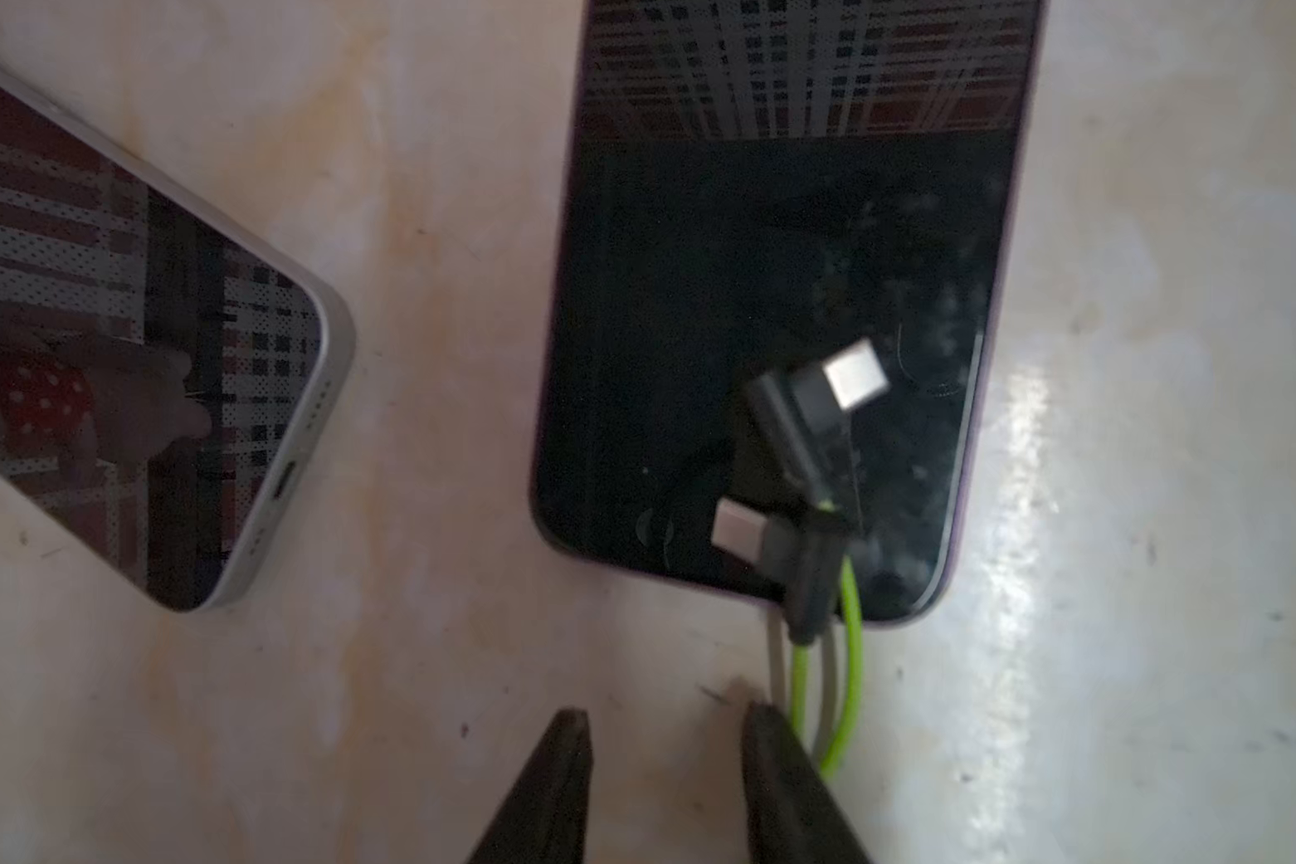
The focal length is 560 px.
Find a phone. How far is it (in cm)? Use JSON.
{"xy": [806, 76], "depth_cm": 9.1}
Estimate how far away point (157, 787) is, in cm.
12.6
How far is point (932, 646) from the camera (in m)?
0.09
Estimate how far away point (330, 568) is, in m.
0.12
